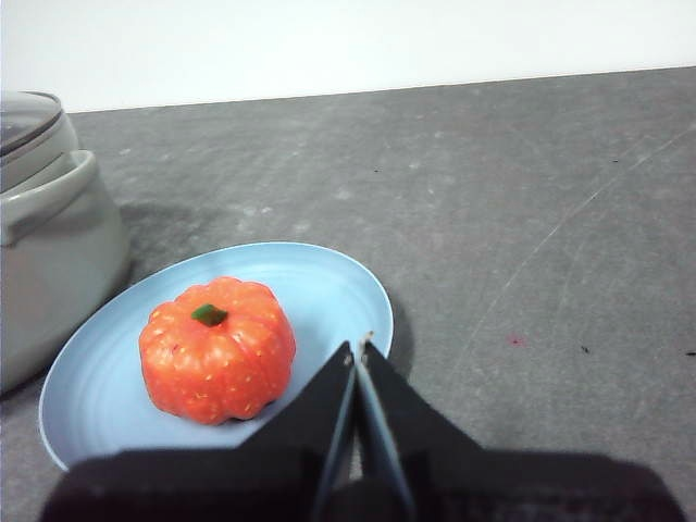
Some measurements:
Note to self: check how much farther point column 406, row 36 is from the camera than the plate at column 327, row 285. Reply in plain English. Measured from the camera, point column 406, row 36 sits behind the plate at column 327, row 285 by 353 millimeters.
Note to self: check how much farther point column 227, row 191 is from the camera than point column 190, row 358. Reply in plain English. Measured from the camera, point column 227, row 191 sits behind point column 190, row 358 by 282 millimeters.
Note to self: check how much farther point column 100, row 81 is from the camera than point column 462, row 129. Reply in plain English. Measured from the camera, point column 100, row 81 sits behind point column 462, row 129 by 285 millimeters.
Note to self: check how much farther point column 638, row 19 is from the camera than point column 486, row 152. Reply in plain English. Measured from the camera, point column 638, row 19 sits behind point column 486, row 152 by 110 millimeters.
